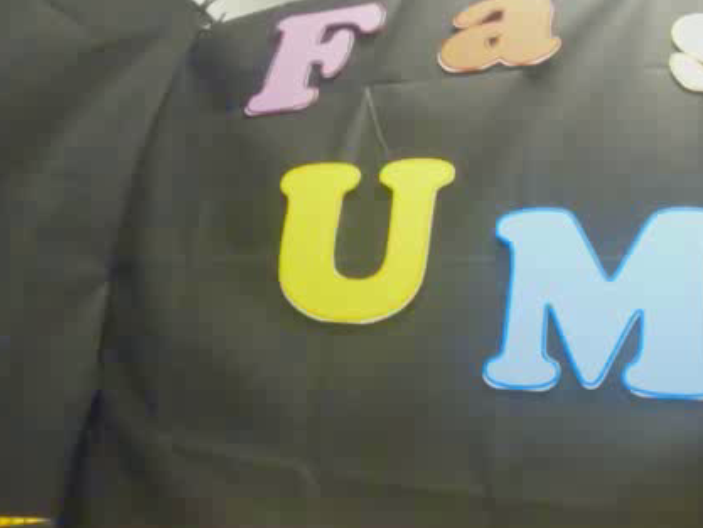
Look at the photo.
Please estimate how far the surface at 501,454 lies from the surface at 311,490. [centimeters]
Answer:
34.3 centimeters
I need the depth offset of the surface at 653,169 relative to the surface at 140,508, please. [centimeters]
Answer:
-23.2 centimeters
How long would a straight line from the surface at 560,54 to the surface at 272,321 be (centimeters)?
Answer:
76.5 centimeters
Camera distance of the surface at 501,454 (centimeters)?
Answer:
74.3 centimeters
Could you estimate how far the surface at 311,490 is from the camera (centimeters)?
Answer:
85.7 centimeters
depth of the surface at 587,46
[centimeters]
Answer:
90.5 centimeters
